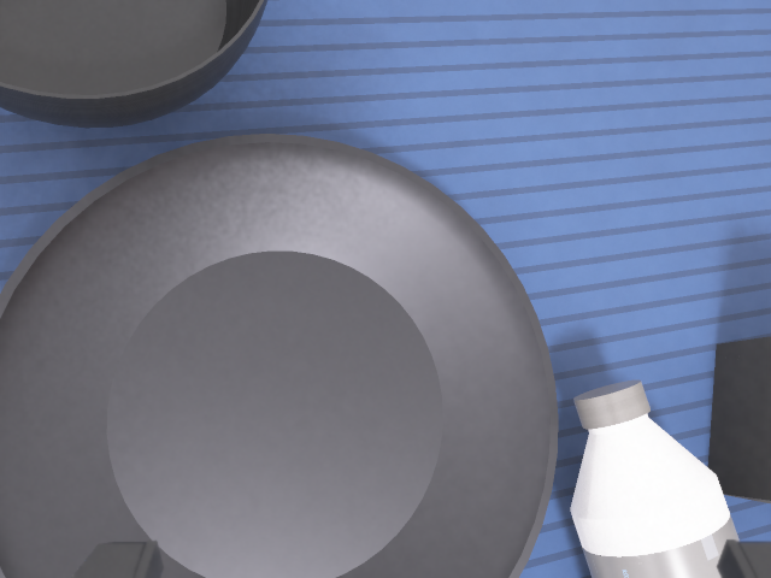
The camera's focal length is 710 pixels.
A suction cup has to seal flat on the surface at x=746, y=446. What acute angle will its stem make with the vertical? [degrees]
~90°.
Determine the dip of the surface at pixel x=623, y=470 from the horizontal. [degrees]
~51°.
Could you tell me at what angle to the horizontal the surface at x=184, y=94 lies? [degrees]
~85°.
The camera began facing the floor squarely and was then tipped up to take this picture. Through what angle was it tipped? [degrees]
~18°.
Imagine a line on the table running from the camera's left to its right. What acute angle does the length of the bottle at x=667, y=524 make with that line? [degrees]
~72°.
